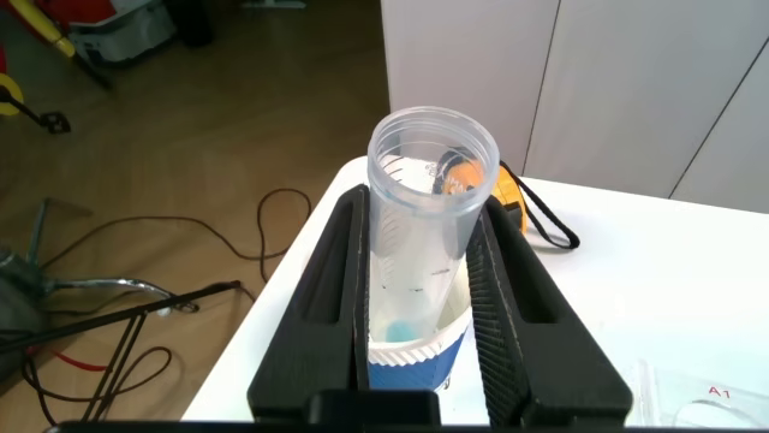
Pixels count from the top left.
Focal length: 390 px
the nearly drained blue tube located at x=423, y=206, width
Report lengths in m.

0.029 m

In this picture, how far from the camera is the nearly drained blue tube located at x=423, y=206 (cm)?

9.5 cm

